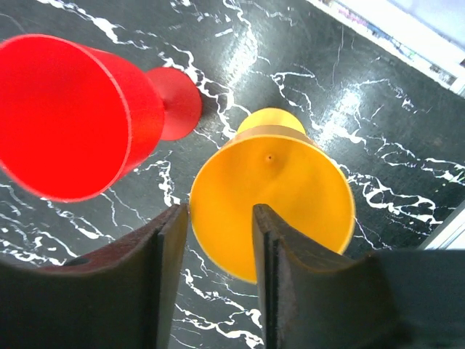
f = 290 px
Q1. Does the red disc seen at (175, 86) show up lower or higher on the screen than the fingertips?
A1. The red disc seen at (175, 86) is higher in the picture.

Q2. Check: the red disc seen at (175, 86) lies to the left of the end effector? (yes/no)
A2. Yes.

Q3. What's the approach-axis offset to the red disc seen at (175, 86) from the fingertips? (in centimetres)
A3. I'd say 17.0 cm.

